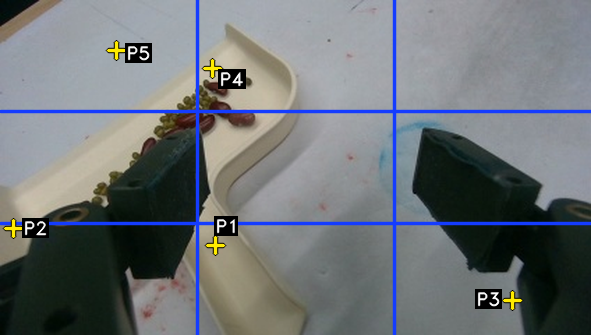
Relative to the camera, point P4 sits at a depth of 21.0 cm.
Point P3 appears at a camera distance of 10.9 cm.
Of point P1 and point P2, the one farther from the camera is point P2.
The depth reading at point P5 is 24.8 cm.
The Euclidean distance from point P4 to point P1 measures 12.5 cm.
